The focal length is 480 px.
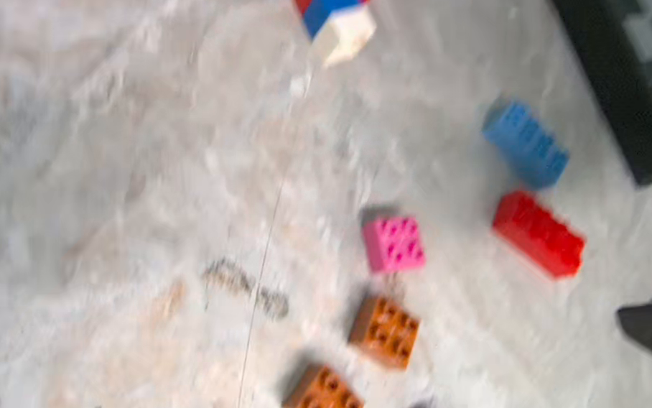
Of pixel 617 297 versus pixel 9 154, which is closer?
pixel 9 154

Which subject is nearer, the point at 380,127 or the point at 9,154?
the point at 9,154

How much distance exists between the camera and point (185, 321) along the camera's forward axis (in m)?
0.270

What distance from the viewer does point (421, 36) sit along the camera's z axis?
1.356 ft

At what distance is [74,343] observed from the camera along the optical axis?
241 millimetres

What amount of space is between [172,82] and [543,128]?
0.972 ft

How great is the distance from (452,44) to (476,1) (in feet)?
0.202

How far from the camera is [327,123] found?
1.144 feet

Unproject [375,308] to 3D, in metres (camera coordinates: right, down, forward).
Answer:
(0.027, 0.059, 0.307)

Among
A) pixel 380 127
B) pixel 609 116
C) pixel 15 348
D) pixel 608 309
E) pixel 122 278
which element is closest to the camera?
pixel 15 348

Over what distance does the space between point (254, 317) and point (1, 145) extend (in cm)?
17.2

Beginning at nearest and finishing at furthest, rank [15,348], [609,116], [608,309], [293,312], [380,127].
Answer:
1. [15,348]
2. [293,312]
3. [380,127]
4. [608,309]
5. [609,116]

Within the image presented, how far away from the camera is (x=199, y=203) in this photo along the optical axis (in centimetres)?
29.0

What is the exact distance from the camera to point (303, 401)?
0.900 ft

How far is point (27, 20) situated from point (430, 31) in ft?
1.022

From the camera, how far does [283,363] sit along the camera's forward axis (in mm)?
290

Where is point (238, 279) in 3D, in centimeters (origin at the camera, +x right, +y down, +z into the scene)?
(-5.5, 4.2, 29.0)

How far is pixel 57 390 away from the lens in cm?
23.3

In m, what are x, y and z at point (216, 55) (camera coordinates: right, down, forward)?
(-0.077, -0.096, 0.322)

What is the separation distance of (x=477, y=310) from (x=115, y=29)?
30.6 cm

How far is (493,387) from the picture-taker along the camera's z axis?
1.150 feet

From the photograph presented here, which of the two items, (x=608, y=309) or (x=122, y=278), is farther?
(x=608, y=309)

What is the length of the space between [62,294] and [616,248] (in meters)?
0.427
